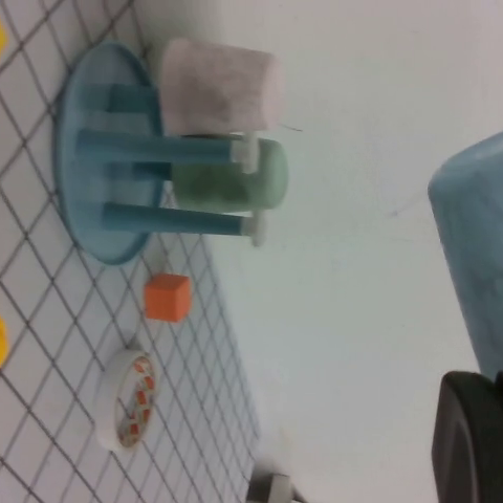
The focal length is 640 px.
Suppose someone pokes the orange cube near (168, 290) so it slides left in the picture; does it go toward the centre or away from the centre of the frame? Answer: away from the centre
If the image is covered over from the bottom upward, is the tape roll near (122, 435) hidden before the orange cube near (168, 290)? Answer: yes
